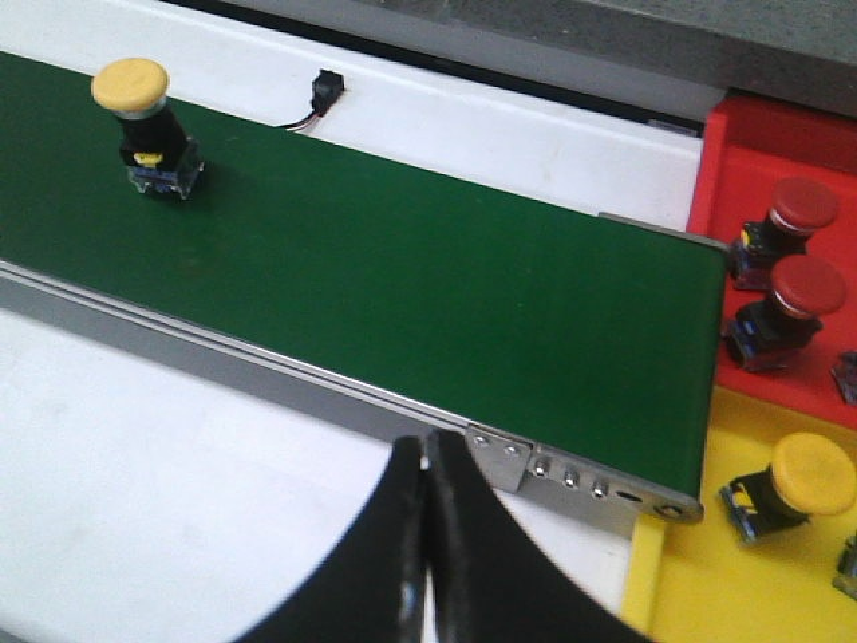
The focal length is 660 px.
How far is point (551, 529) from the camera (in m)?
0.360
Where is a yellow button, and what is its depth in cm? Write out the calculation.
Location: (813, 472)
Opposite edges: (814, 434), (814, 513)
Span in the image = 513 - 434 = 79 px
Actual span ~ 3.6 cm
Depth = focal length * actual span / span in the image = 660 * 3.6 / 79 = 30.1 cm
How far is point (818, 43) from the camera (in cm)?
44.3
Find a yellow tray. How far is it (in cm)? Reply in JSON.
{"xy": [700, 586], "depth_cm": 34.3}
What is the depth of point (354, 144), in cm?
52.2
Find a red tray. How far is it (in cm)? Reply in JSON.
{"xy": [763, 141], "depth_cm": 50.6}
